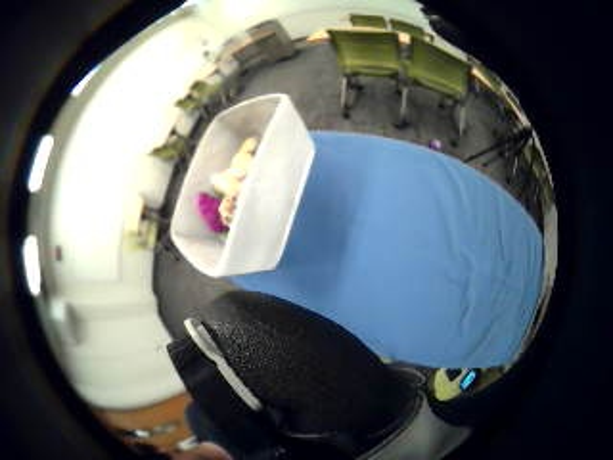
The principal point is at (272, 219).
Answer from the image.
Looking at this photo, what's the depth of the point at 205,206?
31.9 cm
